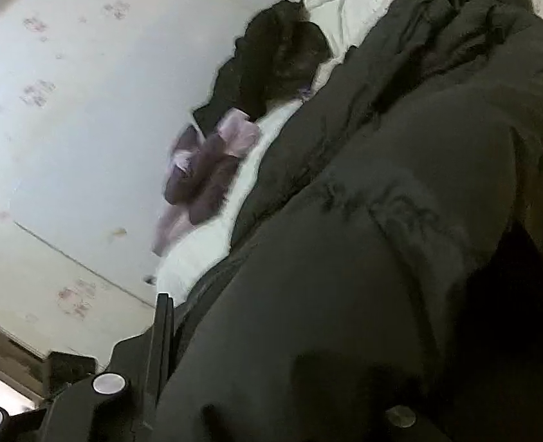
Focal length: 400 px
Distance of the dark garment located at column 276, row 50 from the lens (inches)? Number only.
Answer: 45.5
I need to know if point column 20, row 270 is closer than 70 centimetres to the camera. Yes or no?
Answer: No.
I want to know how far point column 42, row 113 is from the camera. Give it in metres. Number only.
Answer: 1.218
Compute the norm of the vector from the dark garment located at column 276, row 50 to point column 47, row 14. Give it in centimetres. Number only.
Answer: 103.0
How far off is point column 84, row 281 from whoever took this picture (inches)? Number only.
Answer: 45.1
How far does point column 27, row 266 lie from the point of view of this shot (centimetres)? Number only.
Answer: 108.0
